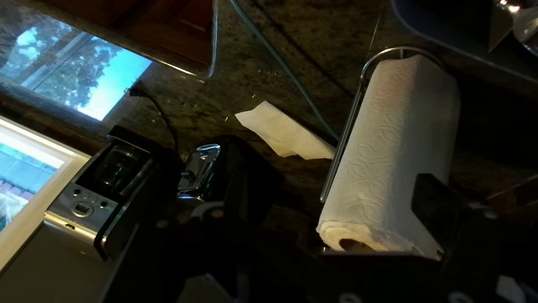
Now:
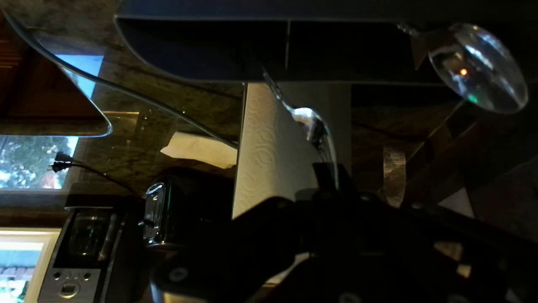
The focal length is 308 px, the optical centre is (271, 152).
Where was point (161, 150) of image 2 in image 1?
[237, 114]
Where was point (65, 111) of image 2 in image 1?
[171, 45]
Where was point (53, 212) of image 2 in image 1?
[86, 138]
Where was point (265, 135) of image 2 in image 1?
[394, 118]
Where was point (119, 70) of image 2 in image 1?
[264, 22]
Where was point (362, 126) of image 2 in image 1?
hidden
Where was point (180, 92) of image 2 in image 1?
[298, 64]
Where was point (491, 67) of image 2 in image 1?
out of view
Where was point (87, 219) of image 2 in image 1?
[122, 153]
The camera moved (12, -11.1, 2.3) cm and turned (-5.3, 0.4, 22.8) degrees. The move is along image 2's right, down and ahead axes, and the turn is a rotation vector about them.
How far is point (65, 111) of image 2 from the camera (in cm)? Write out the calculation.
In image 1: (171, 45)
Lens distortion: small
With the camera's turn undone = (171, 45) rotated by (5.3, -0.4, -22.8) degrees = (125, 62)
Parallax in x = 125 − 65 = 60 px
Pixels from centre = 125 − 271 = -146 px
Depth = (focal length × move right − pixels from centre × move ahead) ÷ parallax = (308 × 12 − (-146) × 2.3) ÷ 60 = (3696 − (-335.8)) ÷ 60 = 4031.8 ÷ 60 = 67.2 cm
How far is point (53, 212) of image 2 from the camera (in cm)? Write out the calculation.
In image 1: (86, 138)
Lens distortion: small
With the camera's turn undone = (86, 138) rotated by (5.3, -0.4, -22.8) degrees = (87, 184)
Parallax in x = 87 − 53 = 34 px
Pixels from centre = 87 − 271 = -184 px
Depth = (focal length × move right − pixels from centre × move ahead) ÷ parallax = (308 × 12 − (-184) × 2.3) ÷ 34 = (3696 − (-423.2)) ÷ 34 = 4119.2 ÷ 34 = 121.2 cm
